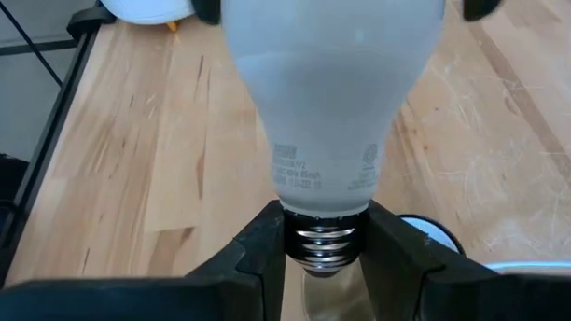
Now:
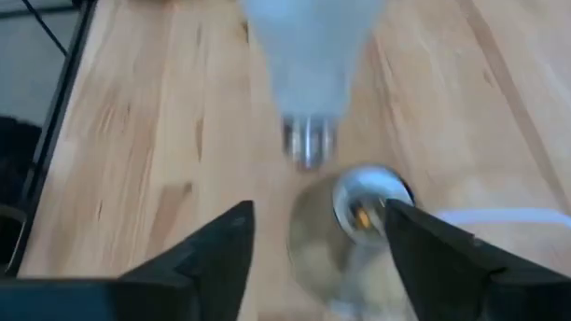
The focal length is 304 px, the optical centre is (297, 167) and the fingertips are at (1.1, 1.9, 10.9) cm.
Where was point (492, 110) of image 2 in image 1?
[519, 141]
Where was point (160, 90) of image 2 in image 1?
[159, 123]
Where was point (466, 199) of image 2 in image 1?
[502, 240]
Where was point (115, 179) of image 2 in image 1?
[105, 222]
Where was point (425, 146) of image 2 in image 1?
[451, 181]
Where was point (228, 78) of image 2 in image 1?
[232, 111]
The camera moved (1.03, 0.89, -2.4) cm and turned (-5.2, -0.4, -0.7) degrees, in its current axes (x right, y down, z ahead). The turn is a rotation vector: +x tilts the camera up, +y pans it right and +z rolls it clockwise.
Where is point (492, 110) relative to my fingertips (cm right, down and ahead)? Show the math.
Match in image 1: (519, 141)
Lens distortion: small
With the camera's turn undone = (519, 141) rotated by (5.2, 0.4, 0.7) degrees = (525, 115)
Disparity in x = 525 − 492 = 33 px
Pixels from centre = 525 − 297 = 228 px
Depth = (focal length × move right − pixels from centre × move ahead) ÷ disparity = (304 × 1.03 − 228 × (-2.4)) ÷ 33 = (313.12 − (-547.2)) ÷ 33 = 860.32 ÷ 33 = 26.1 cm
Right of the camera ≈ 16.9 cm
Down from the camera ≈ -5.0 cm
From the fingertips = (right, down, depth) − fingertips = (16.9, -5.0, 26.1) − (1.1, 1.9, 10.9) = (15.8, -6.9, 15.2) cm
Would the fingertips close on that exact spot? no
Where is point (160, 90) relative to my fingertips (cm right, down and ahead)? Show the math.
Match in image 1: (159, 123)
Lens distortion: small
With the camera's turn undone = (159, 123) rotated by (5.2, 0.4, 0.7) degrees = (160, 93)
Disparity in y = 93 − 90 = 3 px, too small to triangulate
Depth ≈ 29.9 cm
Right of the camera = (x − centre x) × depth ÷ focal length = (160 − 297) × 29.9 ÷ 304 = -13.5 cm
Down from the camera = (y − centre y) × depth ÷ focal length = (90 − 167) × 29.9 ÷ 304 = -7.6 cm
From the fingertips = (right, down, depth) − fingertips = (-13.5, -7.6, 29.9) − (1.1, 1.9, 10.9) = (-14.6, -9.5, 19.0) cm
Would the fingertips close on that exact spot? no
